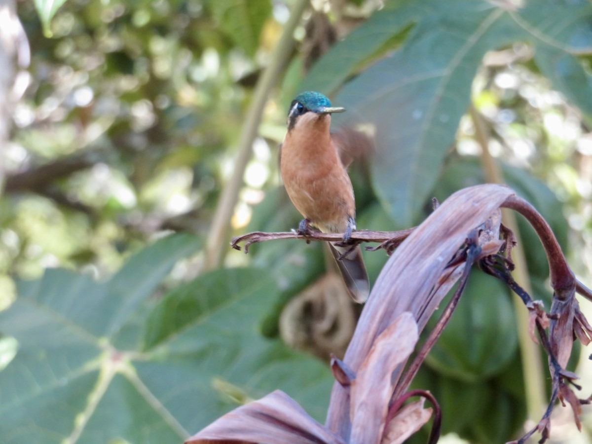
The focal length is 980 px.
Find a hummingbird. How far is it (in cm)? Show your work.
Pixel: (322, 183)
Edges: (297, 96), (359, 302)
Size in the image = √((359 − 297)² + (302 − 96)²) = 215 px
Actual size ≈ 9.0 cm
Depth = focal length × actual size / size in the image = 980 × 9.0 / 215 = 41.0 cm
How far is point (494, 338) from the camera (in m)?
0.570
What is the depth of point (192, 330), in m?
0.513
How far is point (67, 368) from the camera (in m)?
0.508
